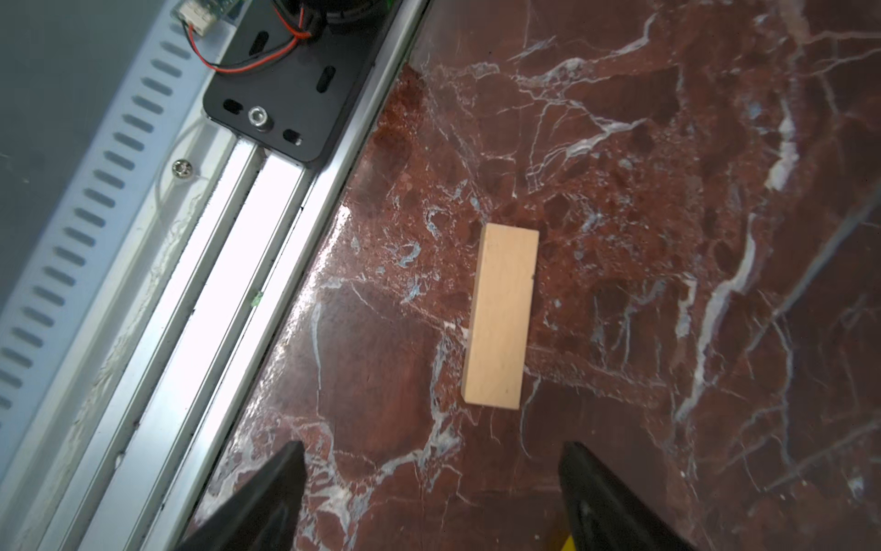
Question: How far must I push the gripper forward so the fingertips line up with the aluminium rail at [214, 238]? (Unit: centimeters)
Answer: 9.8 cm

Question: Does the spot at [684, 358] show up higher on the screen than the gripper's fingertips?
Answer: yes

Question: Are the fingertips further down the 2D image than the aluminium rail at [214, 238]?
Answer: yes

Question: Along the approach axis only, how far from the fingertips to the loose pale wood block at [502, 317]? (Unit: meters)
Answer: 0.076 m

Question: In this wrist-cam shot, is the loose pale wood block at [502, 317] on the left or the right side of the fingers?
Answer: right

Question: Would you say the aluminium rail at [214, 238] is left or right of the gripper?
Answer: left

